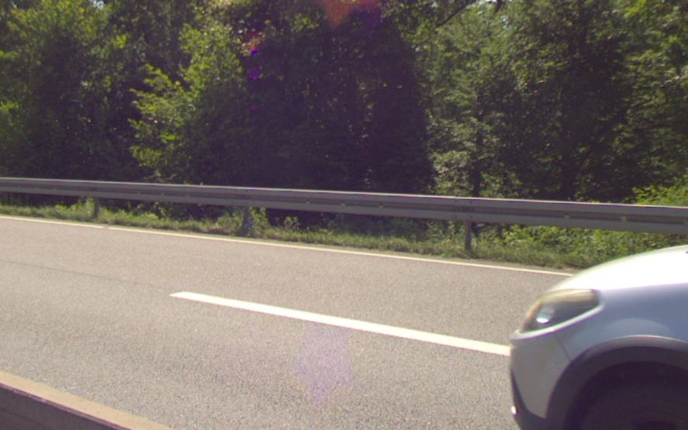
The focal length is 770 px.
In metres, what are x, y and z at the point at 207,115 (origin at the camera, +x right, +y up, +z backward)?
(-3.21, 2.27, -17.85)

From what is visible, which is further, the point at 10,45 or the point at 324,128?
the point at 10,45

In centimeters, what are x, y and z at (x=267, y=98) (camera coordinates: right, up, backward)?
(-180, 266, -1799)

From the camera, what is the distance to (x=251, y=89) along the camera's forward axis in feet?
61.3

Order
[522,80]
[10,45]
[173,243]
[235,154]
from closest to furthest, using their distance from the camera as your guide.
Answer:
[173,243], [235,154], [522,80], [10,45]

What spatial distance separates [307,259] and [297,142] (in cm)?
891

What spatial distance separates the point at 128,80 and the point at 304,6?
11.3 meters

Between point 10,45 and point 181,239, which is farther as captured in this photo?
point 10,45

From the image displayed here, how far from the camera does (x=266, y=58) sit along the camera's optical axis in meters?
18.0

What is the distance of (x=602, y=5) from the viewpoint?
22.4 metres

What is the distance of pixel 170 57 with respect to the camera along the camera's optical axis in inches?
1105

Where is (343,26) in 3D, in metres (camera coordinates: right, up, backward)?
(-0.01, 4.48, -18.80)

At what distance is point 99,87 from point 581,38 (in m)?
14.6

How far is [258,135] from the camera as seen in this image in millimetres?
18042

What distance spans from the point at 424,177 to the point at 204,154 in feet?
19.1

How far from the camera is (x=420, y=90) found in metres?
20.5

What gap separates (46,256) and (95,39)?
15572 mm

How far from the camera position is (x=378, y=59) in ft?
62.4

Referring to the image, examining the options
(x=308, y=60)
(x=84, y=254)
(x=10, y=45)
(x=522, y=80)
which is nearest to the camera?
(x=84, y=254)

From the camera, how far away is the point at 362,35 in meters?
18.6

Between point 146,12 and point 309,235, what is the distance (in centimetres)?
1589

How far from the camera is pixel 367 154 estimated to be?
18.8 meters

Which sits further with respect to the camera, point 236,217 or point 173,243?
point 236,217
